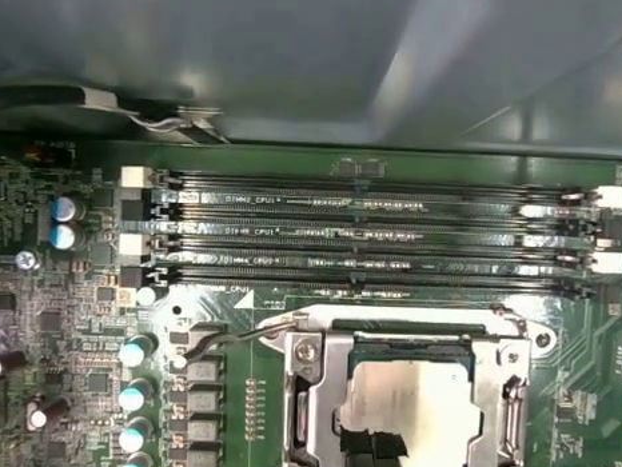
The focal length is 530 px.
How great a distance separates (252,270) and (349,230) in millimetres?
36

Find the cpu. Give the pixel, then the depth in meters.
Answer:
[429,412], 0.176 meters

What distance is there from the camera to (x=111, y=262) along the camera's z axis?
185 millimetres

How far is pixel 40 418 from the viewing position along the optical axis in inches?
6.86

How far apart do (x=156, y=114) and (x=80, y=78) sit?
34mm

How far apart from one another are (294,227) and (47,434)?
0.373ft

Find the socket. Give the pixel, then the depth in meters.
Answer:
(315,392), 0.178 meters

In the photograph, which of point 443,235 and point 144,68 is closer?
point 144,68

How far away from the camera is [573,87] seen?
0.326 feet

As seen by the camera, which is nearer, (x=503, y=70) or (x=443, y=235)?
(x=503, y=70)

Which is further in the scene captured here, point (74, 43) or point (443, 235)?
point (443, 235)

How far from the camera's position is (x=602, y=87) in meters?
0.10

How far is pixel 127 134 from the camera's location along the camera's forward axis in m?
0.18

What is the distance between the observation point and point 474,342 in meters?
0.18

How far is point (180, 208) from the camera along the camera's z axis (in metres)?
0.18

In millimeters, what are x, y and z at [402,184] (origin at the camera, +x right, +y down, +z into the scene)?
(31, -17, 180)

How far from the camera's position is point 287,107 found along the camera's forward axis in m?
0.14

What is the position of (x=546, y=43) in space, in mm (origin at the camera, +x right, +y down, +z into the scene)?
(35, -28, 78)

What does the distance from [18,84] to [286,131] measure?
0.07 m
